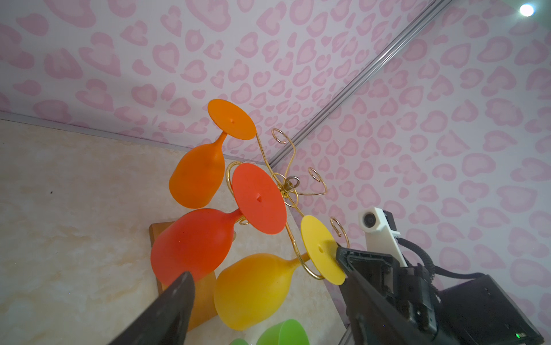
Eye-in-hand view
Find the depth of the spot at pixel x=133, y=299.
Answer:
0.352 meters
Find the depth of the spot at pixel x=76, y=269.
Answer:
0.324 meters
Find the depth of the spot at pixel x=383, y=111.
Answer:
0.749 meters
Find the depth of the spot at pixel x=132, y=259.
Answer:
0.384 meters
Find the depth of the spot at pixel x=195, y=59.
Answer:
0.477 meters
